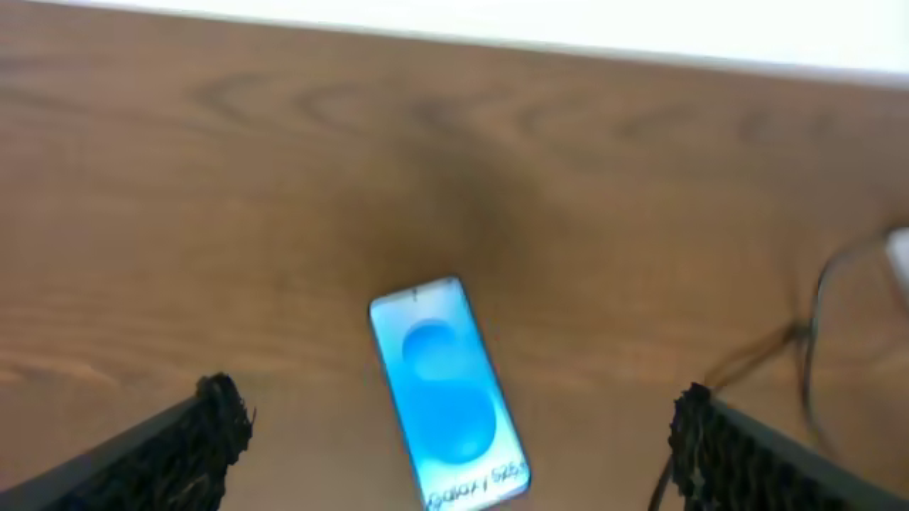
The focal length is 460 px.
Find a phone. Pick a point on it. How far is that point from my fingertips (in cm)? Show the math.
Where the fingertips would meet: at (453, 419), depth ≈ 9.5 cm
Phone: at (469, 460), depth ≈ 30.7 cm
Ahead = object depth - fingertip depth = 30.7 - 9.5 = 21.2 cm
Right of the fingertips ≈ 0.8 cm
Down from the fingertips ≈ 10.3 cm
Total distance = sqrt(ahead^2 + right^2 + down^2) = sqrt(21.2^2 + 0.8^2 + 10.3^2) = 23.6 cm
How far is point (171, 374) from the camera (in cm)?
31.2
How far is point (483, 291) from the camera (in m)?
0.36
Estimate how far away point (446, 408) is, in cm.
31.8
